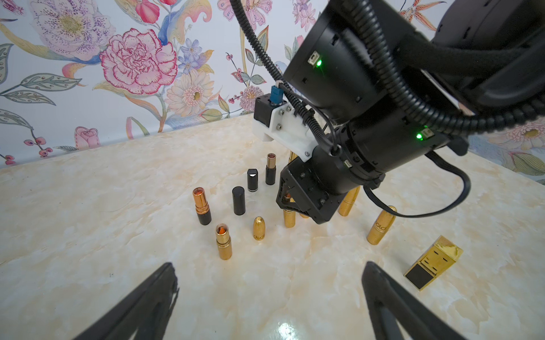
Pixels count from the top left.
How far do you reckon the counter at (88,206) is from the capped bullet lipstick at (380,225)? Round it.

roughly 48 cm

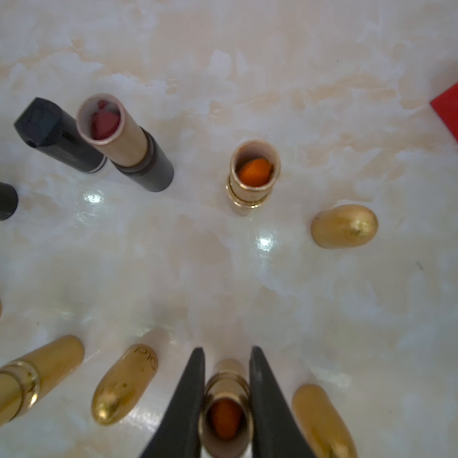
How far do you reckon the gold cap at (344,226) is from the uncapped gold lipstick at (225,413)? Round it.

roughly 8 cm

